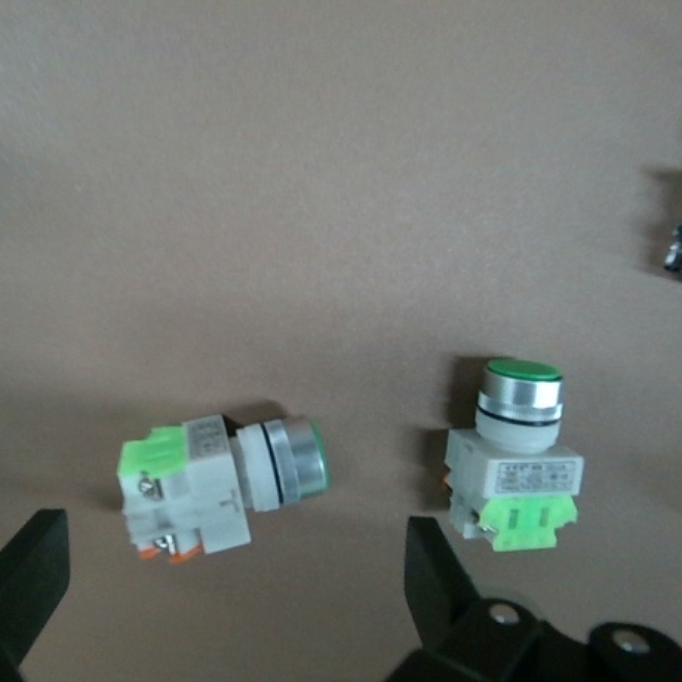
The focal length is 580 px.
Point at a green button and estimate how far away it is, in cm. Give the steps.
Location: (504, 366)
Edges: (488, 365), (561, 374)
Span in pixels = sqrt((561 - 488)^2 + (374 - 365)^2) = 74 px
Actual span: about 2.4 cm
Distance = focal length * actual span / span in pixels = 580 * 2.4 / 74 = 18.8 cm
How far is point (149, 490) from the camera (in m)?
0.169
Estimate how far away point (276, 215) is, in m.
0.191
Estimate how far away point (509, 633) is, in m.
0.100
